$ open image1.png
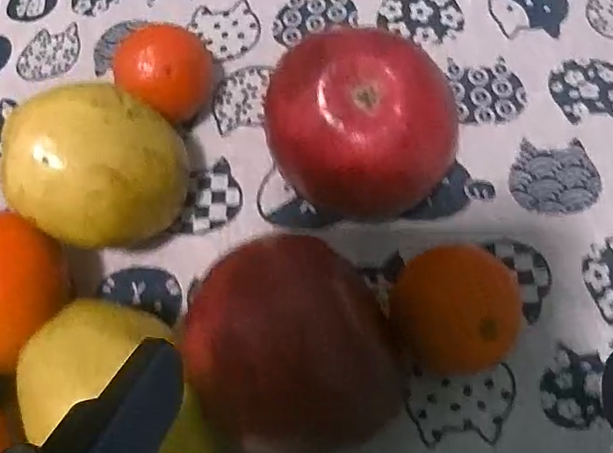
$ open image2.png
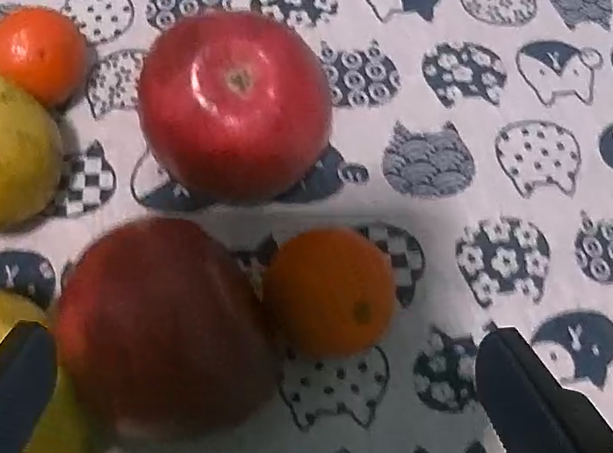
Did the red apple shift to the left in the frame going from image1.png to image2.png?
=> yes
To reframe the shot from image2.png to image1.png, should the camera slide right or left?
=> left
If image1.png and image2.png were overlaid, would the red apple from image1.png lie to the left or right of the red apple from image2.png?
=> right
